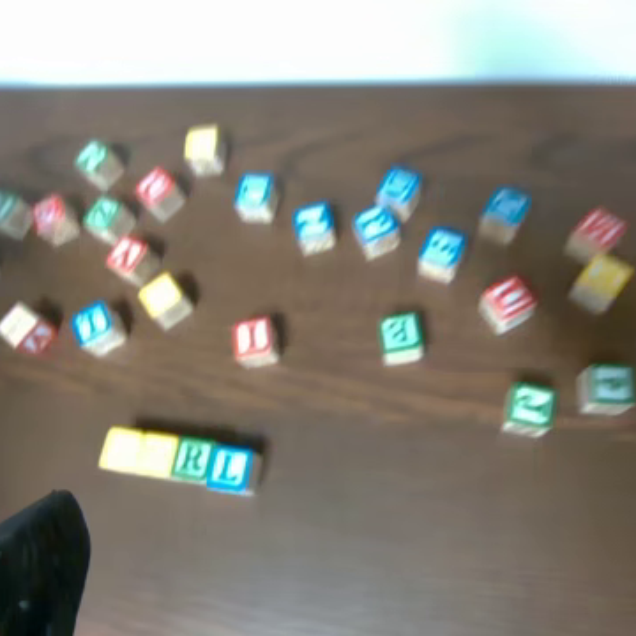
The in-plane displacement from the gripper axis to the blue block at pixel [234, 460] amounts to 9.4 centimetres to the left and 20.8 centimetres down.
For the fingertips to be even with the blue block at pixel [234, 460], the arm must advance 27.6 centimetres.
